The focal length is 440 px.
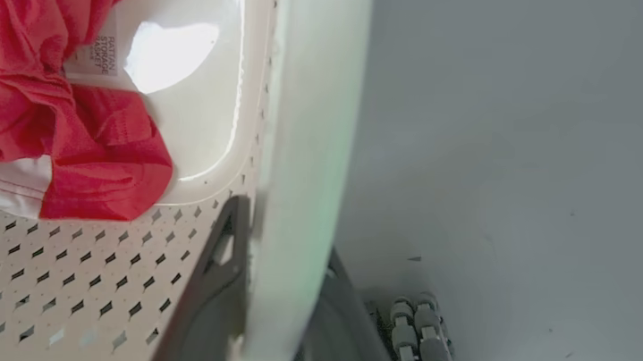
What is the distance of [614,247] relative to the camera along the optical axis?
42.7 centimetres

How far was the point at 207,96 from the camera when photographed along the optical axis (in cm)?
22.9

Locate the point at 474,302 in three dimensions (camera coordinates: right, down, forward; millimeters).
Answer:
(149, 121, 454)

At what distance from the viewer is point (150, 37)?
220 millimetres

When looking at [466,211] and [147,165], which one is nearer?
[147,165]

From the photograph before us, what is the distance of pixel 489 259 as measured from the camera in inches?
17.29

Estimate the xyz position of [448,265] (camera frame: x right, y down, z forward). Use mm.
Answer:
(121, 83, 445)

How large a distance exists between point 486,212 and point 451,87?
0.396ft

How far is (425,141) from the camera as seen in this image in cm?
41.2

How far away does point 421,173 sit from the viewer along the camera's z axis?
1.380 feet

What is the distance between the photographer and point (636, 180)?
40.8cm

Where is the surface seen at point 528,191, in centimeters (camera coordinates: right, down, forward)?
(18.2, 1.0, 41.6)

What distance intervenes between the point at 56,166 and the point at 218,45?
0.341 ft

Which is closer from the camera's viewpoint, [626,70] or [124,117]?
[124,117]

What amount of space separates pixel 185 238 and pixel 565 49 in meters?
0.342

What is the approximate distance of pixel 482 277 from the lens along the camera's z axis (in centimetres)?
44.5

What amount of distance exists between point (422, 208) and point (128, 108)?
0.295 m

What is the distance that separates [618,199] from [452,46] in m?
0.199

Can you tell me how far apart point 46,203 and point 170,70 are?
9.7cm

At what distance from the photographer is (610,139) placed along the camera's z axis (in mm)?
399

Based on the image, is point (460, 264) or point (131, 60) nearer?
point (131, 60)
